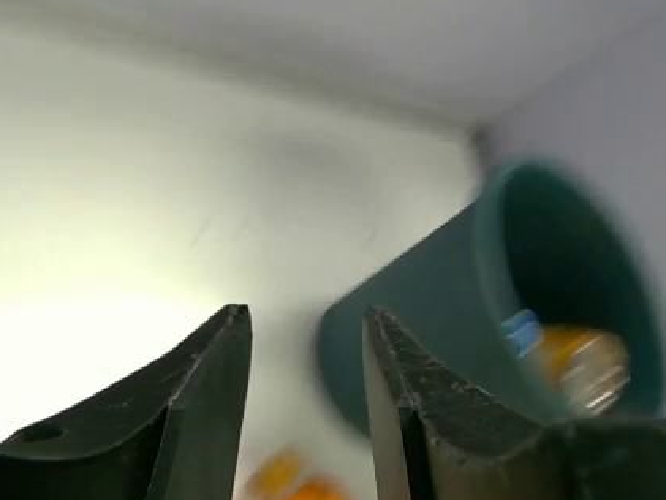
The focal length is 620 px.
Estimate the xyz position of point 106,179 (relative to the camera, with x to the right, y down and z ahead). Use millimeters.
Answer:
(-187, -58, 510)

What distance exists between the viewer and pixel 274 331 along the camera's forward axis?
55.6 centimetres

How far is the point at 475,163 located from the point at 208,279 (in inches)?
18.02

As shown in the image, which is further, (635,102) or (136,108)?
(635,102)

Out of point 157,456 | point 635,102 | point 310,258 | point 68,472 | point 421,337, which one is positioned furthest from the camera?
point 635,102

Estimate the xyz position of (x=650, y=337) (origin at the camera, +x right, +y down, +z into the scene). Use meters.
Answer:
(0.265, 0.073, 0.514)

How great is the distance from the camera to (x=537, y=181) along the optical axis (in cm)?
51.2

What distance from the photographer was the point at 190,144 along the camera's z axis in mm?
572

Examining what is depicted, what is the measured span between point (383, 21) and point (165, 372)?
2.234 feet

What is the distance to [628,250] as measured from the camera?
540mm

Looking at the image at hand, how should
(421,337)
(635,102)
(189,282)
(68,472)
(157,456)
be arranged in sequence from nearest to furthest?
(68,472) < (157,456) < (421,337) < (189,282) < (635,102)

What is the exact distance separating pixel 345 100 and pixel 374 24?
92 mm

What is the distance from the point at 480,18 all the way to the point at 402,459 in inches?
29.55

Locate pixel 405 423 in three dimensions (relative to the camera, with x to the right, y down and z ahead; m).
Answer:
(0.009, 0.022, 0.078)

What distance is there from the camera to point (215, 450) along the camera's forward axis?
0.11 m

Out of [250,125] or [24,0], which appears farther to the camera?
[250,125]

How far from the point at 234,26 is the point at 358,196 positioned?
0.747 ft

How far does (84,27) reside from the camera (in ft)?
1.81

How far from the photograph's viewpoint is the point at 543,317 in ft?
1.96

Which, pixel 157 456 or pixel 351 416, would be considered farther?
pixel 351 416

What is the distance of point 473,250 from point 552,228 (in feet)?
0.55

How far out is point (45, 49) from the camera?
0.52 meters

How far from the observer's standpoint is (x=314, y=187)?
647 mm
